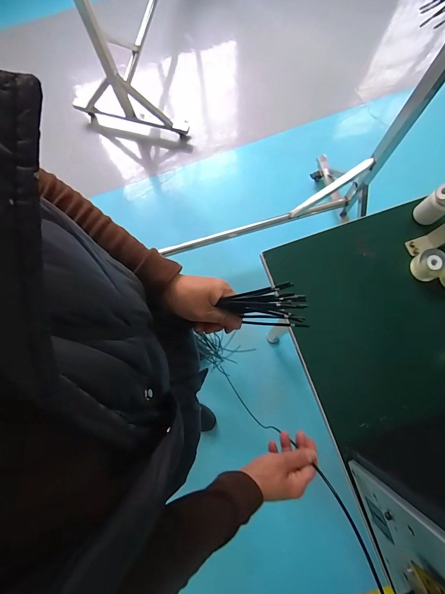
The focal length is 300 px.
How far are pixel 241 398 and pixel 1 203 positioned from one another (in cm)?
110.1

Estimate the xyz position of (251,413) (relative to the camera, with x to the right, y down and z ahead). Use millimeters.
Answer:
(110, 430, 1076)

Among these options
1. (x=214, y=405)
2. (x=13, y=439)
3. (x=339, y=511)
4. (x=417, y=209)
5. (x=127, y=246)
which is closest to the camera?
(x=13, y=439)

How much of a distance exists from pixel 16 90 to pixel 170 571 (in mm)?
416

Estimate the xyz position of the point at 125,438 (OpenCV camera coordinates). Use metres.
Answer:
(-0.053, 0.078, 0.163)

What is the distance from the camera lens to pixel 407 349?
0.519 m

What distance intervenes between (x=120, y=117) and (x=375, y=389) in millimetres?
1582

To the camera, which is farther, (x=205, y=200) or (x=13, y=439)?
(x=205, y=200)

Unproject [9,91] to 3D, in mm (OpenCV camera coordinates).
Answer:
(-65, -63, 95)

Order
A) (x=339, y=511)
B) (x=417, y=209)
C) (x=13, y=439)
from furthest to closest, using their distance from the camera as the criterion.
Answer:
1. (x=339, y=511)
2. (x=417, y=209)
3. (x=13, y=439)

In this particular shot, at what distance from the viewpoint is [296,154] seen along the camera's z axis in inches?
57.39

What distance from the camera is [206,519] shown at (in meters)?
0.345

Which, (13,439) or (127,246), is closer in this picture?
(13,439)

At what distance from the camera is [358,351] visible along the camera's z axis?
0.527 metres

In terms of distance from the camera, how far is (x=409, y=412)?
0.474 meters

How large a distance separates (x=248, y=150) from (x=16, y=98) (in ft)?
4.932

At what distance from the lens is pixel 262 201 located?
143.0 centimetres

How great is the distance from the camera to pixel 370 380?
507 mm

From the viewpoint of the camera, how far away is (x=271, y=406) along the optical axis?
107.2 centimetres

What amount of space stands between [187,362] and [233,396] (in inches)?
30.07

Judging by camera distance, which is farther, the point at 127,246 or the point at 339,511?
the point at 339,511

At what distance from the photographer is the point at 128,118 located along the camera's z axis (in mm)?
1456

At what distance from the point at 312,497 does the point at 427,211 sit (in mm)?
1471
